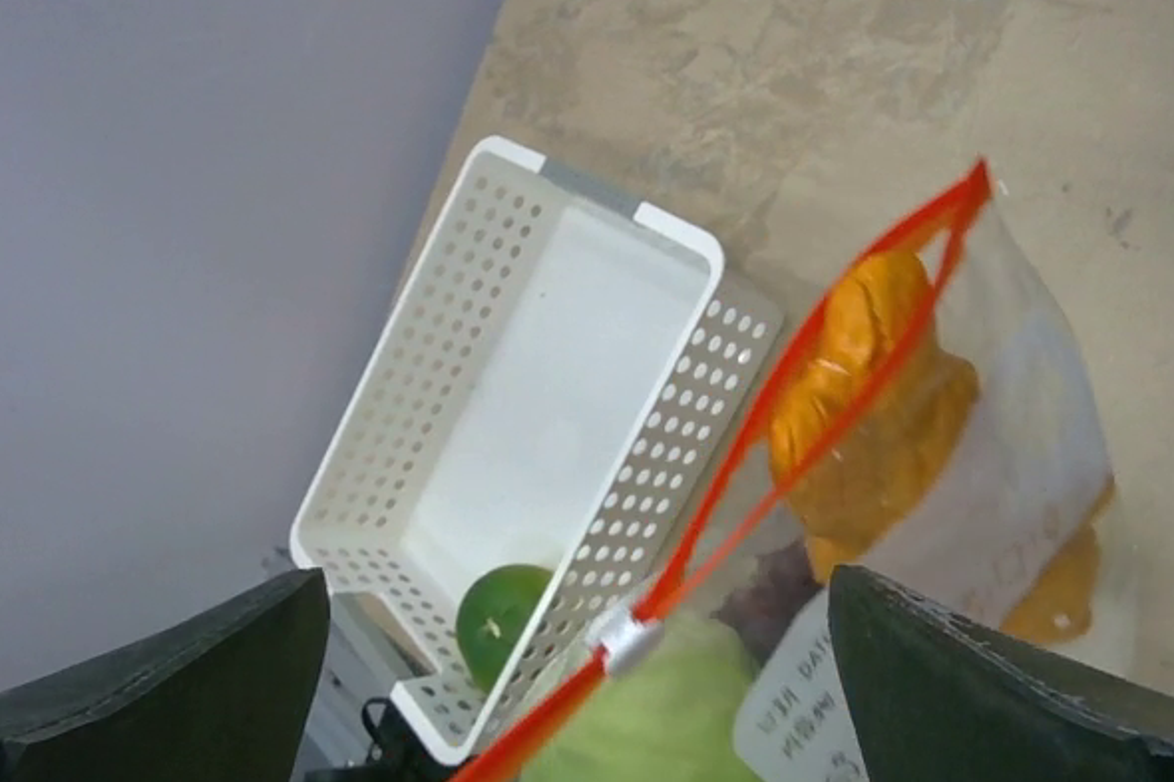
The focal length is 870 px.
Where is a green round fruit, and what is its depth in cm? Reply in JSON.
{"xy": [502, 597], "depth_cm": 47.1}
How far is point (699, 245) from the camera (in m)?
0.400
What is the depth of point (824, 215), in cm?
45.9
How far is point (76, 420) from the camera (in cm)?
58.1
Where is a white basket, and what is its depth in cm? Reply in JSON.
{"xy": [578, 339], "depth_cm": 55.0}
